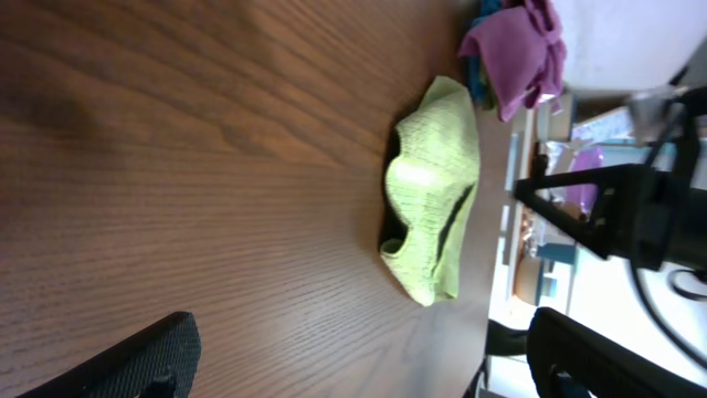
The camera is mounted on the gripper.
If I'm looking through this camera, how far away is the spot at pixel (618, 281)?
about 113.2 inches
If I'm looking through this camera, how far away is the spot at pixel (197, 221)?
about 6.6 inches
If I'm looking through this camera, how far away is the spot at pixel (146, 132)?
about 5.6 inches
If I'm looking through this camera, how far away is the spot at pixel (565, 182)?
about 10.2 inches
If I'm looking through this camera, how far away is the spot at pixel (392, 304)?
about 14.9 inches
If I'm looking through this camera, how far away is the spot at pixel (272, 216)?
about 8.3 inches
